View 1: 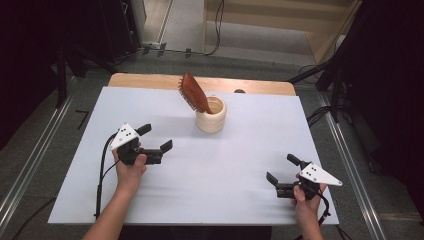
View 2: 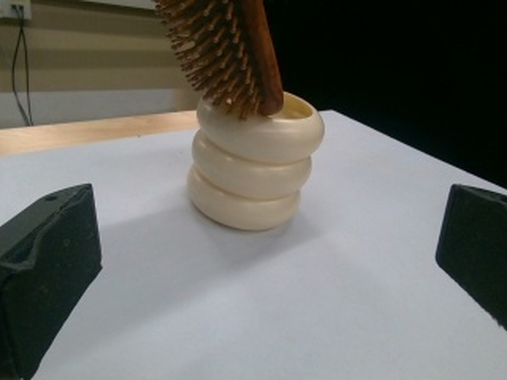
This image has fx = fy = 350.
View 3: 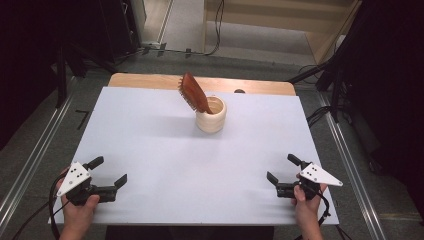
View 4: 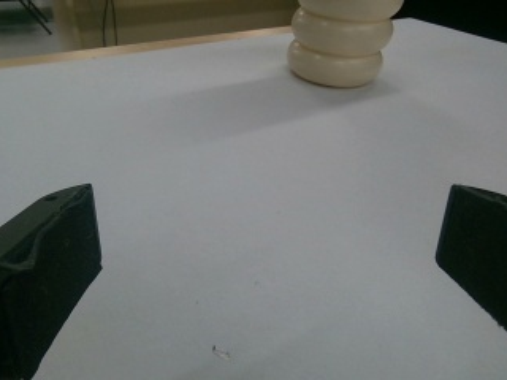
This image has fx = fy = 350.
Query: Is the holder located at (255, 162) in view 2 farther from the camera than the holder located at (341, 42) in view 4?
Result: No
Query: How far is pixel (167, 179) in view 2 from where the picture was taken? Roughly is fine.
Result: 13 in
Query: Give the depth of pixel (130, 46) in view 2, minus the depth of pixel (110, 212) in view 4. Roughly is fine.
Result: 49 in
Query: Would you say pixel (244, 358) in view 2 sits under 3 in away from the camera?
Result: No
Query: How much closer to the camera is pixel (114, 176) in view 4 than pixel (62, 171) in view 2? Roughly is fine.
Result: 3 in
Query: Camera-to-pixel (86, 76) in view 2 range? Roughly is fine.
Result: 54 in
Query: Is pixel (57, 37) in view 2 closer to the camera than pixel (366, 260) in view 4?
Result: No
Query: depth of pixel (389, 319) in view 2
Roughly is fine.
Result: 10 in
